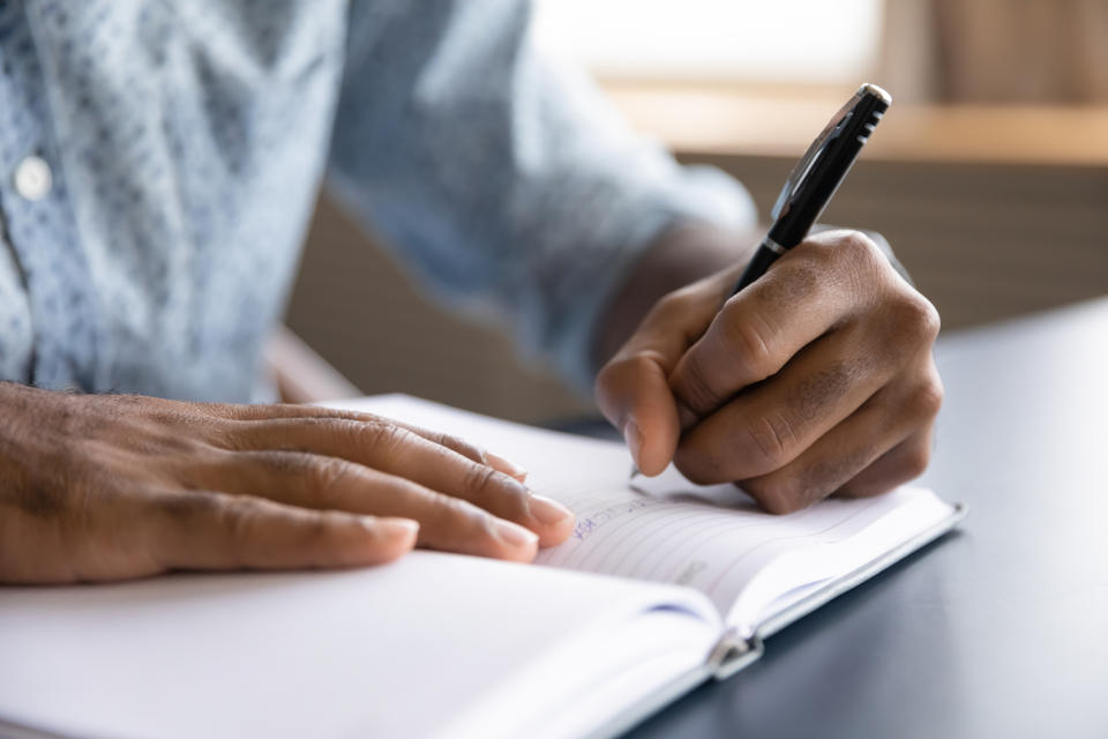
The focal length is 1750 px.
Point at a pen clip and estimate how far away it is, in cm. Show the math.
Position in the image: (814, 155)
Endpoints: (771, 216), (863, 87)
Size in pixels = √((863 - 771)² + (216 - 87)²) = 158 px
Actual size ≈ 4.3 cm
Depth = focal length × actual size / size in pixels = 1750 × 4.3 / 158 = 47.6 cm
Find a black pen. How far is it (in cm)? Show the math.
Position in the image: (815, 179)
Endpoints: (631, 477), (877, 89)
Size in pixels = √((877 - 631)² + (477 - 89)²) = 459 px
Actual size ≈ 12.2 cm
Depth = focal length × actual size / size in pixels = 1750 × 12.2 / 459 = 46.5 cm
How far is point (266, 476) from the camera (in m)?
0.404
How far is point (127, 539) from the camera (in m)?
0.384
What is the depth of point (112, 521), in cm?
38.6
